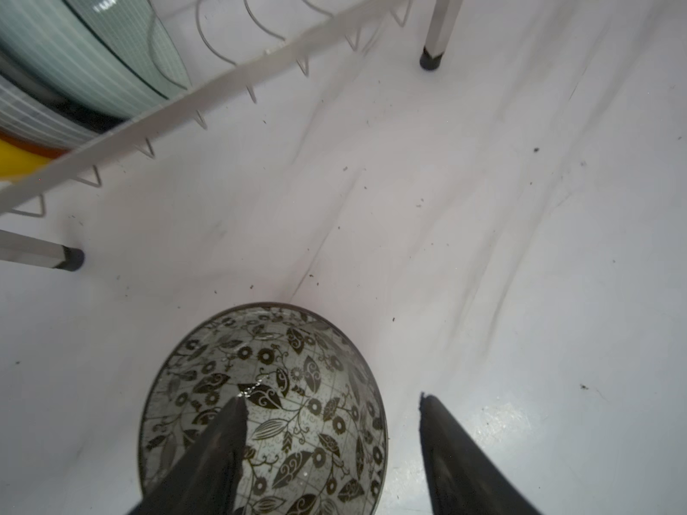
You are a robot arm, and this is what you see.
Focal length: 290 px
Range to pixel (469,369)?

About 196 mm

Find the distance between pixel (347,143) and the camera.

About 221 mm

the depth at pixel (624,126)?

About 222 mm

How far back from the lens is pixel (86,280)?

About 204 mm

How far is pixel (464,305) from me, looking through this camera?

About 202 mm

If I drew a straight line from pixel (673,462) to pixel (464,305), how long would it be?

About 148 mm

